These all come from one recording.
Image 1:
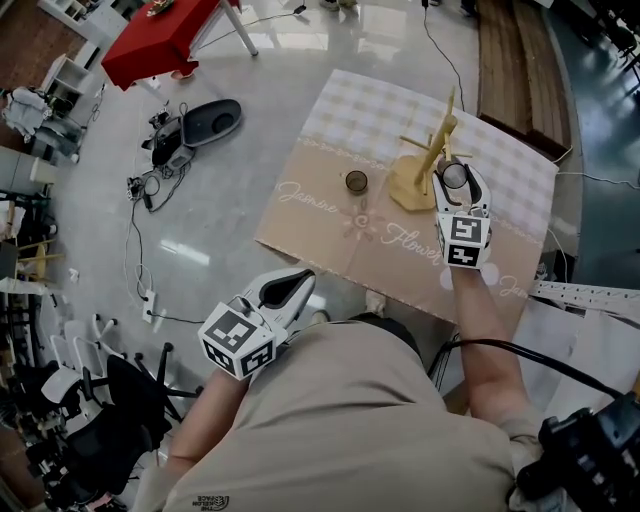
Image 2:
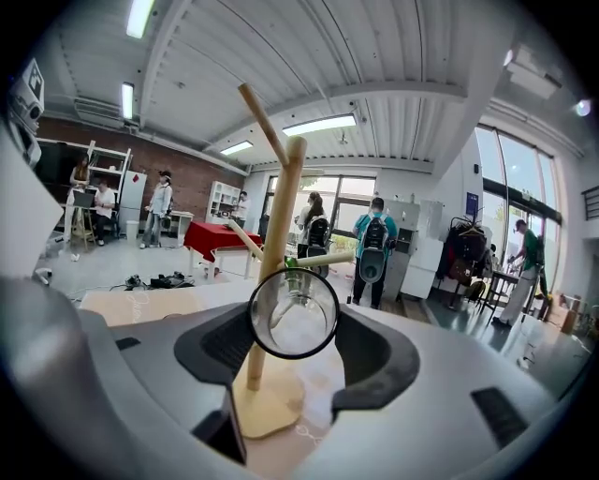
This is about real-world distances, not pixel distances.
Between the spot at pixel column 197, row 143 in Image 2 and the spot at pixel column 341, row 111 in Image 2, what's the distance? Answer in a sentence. Measured point to point, the spot at pixel column 197, row 143 in Image 2 and the spot at pixel column 341, row 111 in Image 2 are 4.12m apart.
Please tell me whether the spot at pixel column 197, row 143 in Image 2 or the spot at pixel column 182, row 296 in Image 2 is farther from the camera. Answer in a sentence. Depth comparison of the spot at pixel column 197, row 143 in Image 2 and the spot at pixel column 182, row 296 in Image 2: the farther is the spot at pixel column 197, row 143 in Image 2.
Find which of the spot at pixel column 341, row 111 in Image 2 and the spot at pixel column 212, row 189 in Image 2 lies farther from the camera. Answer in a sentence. Of the spot at pixel column 341, row 111 in Image 2 and the spot at pixel column 212, row 189 in Image 2, the more remote from the camera is the spot at pixel column 212, row 189 in Image 2.
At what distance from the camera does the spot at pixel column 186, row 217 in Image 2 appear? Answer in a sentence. Looking through the camera, the spot at pixel column 186, row 217 in Image 2 is about 3.37m away.
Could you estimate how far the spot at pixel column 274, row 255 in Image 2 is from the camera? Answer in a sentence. The camera's distance to the spot at pixel column 274, row 255 in Image 2 comes out to 0.12m.
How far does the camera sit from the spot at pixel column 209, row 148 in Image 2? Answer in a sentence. Measured from the camera, the spot at pixel column 209, row 148 in Image 2 is 3.25m away.
